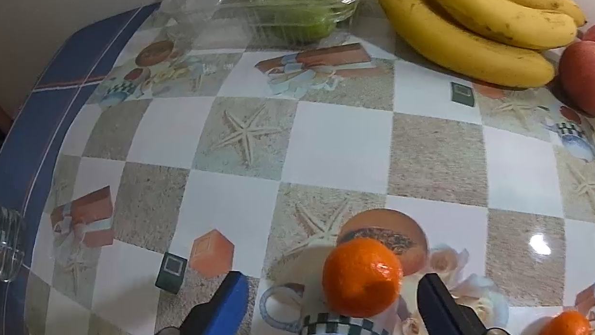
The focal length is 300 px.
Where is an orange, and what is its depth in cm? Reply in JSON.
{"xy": [361, 271], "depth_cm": 13.1}
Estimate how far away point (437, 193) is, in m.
0.175
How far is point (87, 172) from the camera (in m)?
0.196
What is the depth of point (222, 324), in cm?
8.0
